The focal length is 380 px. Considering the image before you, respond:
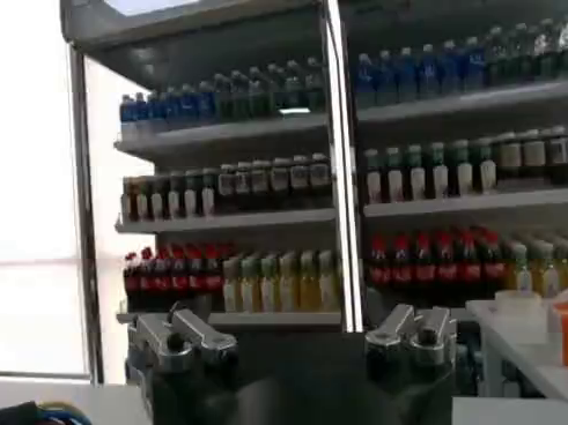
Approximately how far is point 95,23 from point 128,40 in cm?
12.8

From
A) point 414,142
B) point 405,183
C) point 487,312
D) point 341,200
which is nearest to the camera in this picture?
point 487,312

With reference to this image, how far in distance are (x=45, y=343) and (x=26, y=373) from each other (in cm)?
26.7

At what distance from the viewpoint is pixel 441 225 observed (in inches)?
60.66

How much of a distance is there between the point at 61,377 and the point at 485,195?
2.574 meters

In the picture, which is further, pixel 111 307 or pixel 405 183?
pixel 111 307

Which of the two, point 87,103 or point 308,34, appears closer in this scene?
point 308,34

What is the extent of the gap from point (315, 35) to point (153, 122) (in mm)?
735

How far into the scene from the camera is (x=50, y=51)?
7.805 feet

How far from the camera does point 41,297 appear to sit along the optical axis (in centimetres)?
239.1

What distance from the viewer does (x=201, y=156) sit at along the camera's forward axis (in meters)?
1.776

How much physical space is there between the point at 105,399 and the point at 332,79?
1.075 m

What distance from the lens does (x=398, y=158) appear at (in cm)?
133.3

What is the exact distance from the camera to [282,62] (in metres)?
1.653

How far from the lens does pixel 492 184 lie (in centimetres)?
125.6

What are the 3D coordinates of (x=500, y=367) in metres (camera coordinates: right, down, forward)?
(0.582, 0.418, 1.020)

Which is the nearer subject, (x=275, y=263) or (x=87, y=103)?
(x=275, y=263)

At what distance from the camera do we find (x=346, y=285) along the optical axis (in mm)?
1188

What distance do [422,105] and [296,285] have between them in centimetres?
75.7

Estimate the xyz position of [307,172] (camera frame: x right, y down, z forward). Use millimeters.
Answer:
(84, -145, 1403)

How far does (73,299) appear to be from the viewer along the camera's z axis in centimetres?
233.2

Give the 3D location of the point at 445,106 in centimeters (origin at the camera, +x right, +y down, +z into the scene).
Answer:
(54.2, -35.4, 129.0)

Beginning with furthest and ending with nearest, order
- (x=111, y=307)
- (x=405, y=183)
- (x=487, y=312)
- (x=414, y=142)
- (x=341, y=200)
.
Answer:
(x=111, y=307)
(x=414, y=142)
(x=405, y=183)
(x=341, y=200)
(x=487, y=312)
